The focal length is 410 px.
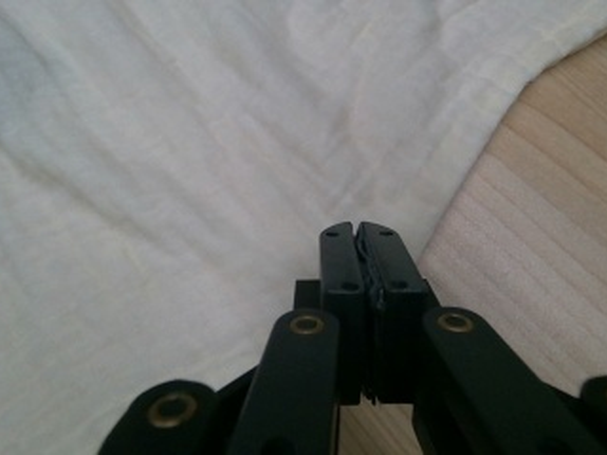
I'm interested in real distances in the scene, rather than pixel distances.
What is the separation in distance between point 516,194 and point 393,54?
61 millimetres

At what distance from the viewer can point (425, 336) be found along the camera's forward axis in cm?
6.8

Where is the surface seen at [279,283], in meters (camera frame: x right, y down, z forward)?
(-0.007, 0.016, 0.116)

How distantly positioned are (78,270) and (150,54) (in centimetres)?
7.6

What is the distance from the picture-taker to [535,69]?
132 mm

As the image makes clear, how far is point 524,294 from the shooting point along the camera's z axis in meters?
0.110

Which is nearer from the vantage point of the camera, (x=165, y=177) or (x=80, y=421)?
(x=80, y=421)

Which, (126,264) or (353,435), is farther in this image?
(126,264)

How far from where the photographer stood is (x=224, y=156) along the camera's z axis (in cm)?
12.9

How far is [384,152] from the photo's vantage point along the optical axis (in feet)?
0.413

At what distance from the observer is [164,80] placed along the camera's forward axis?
0.456ft

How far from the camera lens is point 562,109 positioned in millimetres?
126

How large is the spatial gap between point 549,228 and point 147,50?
14.2 cm

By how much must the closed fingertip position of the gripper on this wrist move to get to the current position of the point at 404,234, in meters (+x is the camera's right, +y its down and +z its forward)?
(0.016, -0.007, 0.005)

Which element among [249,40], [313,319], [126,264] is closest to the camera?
[313,319]

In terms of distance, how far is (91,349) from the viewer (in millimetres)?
114

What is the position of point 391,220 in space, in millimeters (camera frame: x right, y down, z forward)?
(26, -2, 119)

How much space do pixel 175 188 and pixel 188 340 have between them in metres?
0.045

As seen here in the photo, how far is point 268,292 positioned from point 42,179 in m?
0.081

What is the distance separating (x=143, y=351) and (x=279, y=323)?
0.194ft

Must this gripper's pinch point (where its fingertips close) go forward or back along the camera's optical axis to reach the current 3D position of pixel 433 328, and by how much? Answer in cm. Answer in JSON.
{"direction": "back", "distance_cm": 4.3}

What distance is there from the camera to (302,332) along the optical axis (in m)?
0.069

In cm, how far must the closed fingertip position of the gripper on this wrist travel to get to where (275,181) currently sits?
3.4

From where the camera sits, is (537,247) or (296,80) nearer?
(537,247)

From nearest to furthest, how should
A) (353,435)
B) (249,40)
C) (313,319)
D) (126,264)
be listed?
1. (313,319)
2. (353,435)
3. (126,264)
4. (249,40)

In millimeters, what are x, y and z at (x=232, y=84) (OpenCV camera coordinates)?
(-23, -47, 137)

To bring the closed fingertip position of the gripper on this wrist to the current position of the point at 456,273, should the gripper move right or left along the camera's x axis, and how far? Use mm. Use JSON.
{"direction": "right", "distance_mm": 29}
